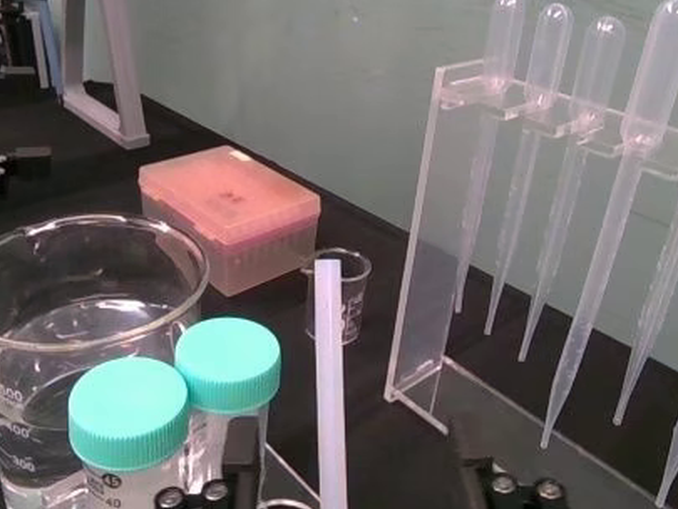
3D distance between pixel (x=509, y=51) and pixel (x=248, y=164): 271 millimeters.
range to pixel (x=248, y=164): 506 millimeters.
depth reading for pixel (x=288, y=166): 1073 millimeters.
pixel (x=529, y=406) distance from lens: 389 millimeters.
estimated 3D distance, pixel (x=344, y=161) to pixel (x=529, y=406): 639 millimeters.
